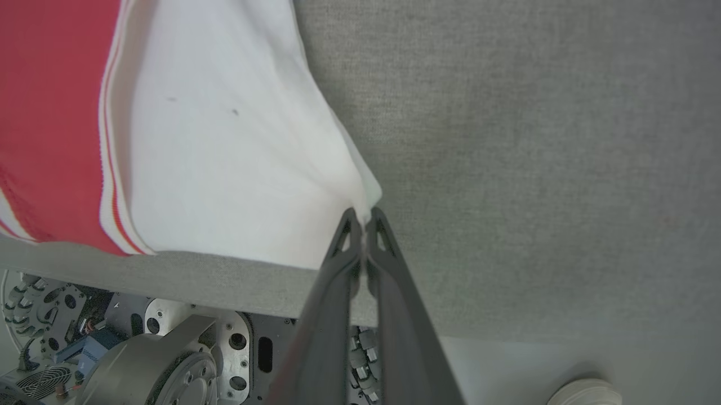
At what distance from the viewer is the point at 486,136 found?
4.90 inches

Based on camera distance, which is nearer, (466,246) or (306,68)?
(306,68)

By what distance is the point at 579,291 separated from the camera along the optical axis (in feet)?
0.44

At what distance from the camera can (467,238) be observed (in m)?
0.14

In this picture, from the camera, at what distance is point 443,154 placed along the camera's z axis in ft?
0.42

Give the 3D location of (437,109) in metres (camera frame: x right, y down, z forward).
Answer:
(0.036, -0.041, 0.124)

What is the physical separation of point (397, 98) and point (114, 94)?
0.13m

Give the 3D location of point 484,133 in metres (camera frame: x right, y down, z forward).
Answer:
(0.057, -0.030, 0.124)

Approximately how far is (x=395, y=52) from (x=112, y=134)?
0.14 metres

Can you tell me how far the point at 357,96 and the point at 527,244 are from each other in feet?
0.36

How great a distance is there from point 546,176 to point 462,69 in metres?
0.06

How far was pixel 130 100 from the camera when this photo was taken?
0.409ft

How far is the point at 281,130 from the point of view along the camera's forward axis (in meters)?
0.12

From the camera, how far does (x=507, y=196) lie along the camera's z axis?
13.0cm

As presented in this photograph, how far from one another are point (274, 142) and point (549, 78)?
0.405ft

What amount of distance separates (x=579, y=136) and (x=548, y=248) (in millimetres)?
54

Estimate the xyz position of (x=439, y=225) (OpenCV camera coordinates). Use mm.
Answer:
(40, 13, 137)

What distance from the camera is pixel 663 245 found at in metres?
0.12

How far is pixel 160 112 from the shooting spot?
0.12 metres

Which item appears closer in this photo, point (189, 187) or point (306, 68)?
point (306, 68)
